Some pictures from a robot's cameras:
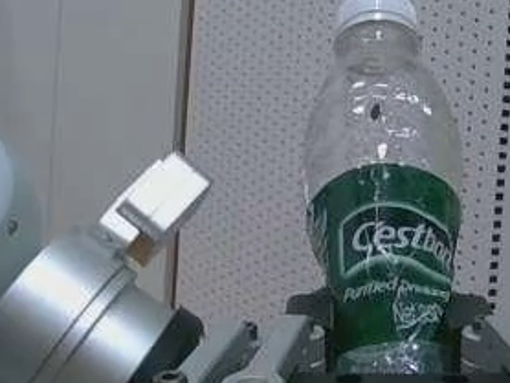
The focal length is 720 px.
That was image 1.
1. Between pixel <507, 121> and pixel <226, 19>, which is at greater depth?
pixel <226, 19>
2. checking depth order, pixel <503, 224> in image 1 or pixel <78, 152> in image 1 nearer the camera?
pixel <503, 224> in image 1
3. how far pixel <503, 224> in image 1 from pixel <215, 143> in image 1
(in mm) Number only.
455
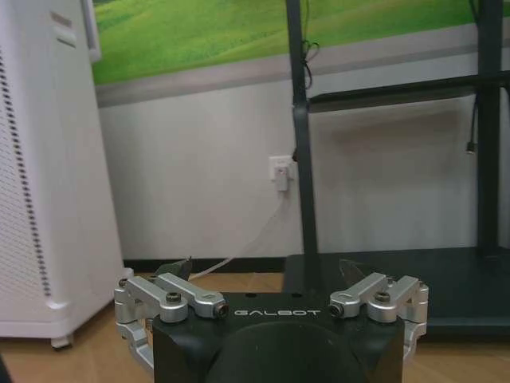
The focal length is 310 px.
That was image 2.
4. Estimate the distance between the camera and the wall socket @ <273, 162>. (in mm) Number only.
1119
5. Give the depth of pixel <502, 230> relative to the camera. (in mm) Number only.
939
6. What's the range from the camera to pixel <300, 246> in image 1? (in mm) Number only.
895
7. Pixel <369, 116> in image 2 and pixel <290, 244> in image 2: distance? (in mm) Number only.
524
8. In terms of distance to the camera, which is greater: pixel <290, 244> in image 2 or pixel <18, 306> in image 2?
pixel <290, 244> in image 2
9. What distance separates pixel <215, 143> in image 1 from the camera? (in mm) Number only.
1022
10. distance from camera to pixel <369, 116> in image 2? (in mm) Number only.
1032
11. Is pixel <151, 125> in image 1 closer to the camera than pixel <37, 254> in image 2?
no
